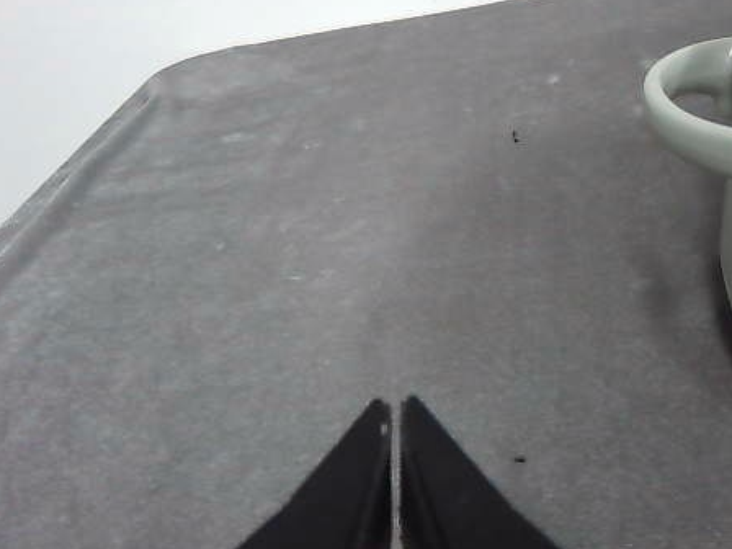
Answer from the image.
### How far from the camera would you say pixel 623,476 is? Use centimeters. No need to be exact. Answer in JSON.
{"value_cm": 25}

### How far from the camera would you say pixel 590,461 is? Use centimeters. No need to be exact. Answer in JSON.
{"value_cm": 26}

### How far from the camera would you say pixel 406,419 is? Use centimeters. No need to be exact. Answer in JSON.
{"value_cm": 12}

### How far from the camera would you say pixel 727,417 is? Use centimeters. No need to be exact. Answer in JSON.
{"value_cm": 26}

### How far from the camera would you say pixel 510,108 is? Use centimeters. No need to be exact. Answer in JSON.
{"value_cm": 50}

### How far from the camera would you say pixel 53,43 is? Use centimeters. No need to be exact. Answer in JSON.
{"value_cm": 78}

